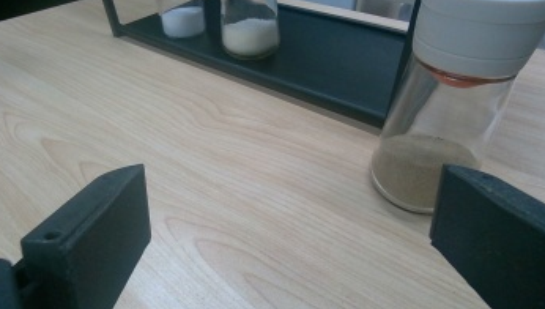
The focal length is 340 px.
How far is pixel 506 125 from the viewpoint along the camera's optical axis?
12.88 inches

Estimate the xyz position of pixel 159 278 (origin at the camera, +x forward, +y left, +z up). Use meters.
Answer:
(0.200, 0.067, -0.073)

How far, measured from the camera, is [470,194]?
8.6cm

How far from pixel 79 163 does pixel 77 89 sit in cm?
13.4

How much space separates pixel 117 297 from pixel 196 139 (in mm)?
233

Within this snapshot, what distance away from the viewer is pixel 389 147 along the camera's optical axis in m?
0.224

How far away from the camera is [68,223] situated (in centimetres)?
6.5

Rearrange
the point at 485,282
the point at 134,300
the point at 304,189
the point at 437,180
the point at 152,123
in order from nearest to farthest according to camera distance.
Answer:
the point at 485,282, the point at 134,300, the point at 437,180, the point at 304,189, the point at 152,123

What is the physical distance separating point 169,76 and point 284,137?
6.78 inches

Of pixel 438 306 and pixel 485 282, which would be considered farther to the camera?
pixel 438 306

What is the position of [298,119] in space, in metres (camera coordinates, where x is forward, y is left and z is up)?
(0.331, -0.025, 0.034)

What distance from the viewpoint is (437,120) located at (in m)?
0.196

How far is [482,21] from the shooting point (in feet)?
0.511

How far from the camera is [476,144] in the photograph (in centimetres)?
20.7

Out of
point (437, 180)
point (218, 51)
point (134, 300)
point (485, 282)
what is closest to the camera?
point (485, 282)

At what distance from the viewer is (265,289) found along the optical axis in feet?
0.648

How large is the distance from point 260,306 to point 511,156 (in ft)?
0.802

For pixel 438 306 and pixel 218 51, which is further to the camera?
pixel 218 51

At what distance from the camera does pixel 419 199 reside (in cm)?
22.7

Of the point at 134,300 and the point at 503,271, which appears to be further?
the point at 134,300

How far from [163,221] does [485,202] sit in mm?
199

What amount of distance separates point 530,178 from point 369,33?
274mm

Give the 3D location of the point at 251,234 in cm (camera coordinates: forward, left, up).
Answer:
(22.7, 1.4, -5.3)
